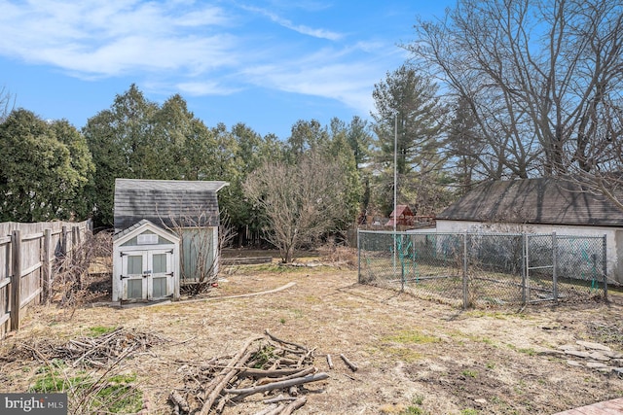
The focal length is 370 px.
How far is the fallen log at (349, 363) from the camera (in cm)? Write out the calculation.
Edges: (339, 355), (357, 371)
True size ≈ 34.1 cm
Apparent size = √((357 − 339)² + (371 − 355)²) = 24 px
Distance = focal length × true size / apparent size = 370 × 34.1 / 24 = 525.7 cm
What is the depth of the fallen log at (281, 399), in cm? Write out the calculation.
Edges: (262, 401), (296, 397)
True size ≈ 38.9 cm
Apparent size = √((296 − 262)² + (401 − 397)²) = 34 px
Distance = focal length × true size / apparent size = 370 × 38.9 / 34 = 423.3 cm
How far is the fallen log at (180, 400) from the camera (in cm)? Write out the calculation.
Edges: (171, 391), (188, 413)
True size ≈ 30.0 cm
Apparent size = √((188 − 171)² + (413 − 391)²) = 28 px
Distance = focal length × true size / apparent size = 370 × 30.0 / 28 = 396.4 cm
